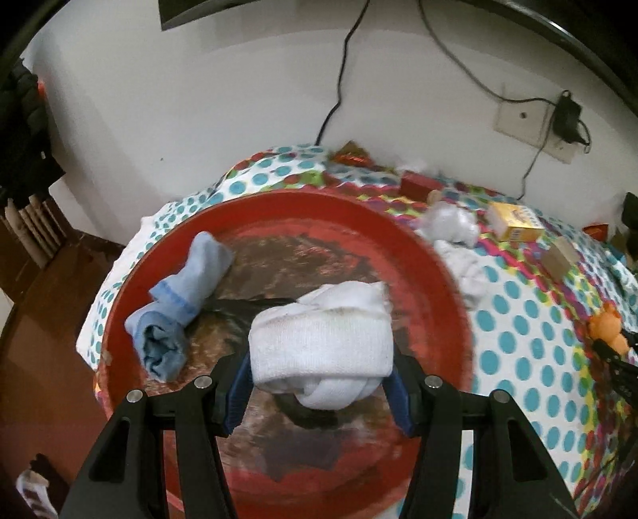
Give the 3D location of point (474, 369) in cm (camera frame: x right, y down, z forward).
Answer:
(13.7, 8.6, 17.1)

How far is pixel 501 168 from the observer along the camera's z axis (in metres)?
0.303

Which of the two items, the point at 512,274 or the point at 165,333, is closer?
the point at 165,333

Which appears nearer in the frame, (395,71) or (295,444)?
(295,444)

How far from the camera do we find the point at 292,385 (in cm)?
8.2

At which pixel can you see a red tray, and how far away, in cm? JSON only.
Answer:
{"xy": [438, 288], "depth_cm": 19.9}

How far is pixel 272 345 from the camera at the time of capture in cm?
8.3

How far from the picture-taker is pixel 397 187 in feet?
1.114

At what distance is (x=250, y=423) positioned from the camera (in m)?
0.156

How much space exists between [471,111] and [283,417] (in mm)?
447

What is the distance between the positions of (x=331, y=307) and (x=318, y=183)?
0.280m

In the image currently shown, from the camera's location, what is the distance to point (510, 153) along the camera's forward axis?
27.5cm

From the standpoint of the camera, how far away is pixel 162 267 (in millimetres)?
243

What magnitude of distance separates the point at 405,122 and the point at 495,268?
0.833ft

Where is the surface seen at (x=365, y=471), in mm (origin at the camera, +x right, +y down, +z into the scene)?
(33, 142, 130)

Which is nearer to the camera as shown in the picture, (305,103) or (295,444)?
(295,444)

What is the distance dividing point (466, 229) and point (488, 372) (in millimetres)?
159

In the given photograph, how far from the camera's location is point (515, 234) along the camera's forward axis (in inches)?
9.93
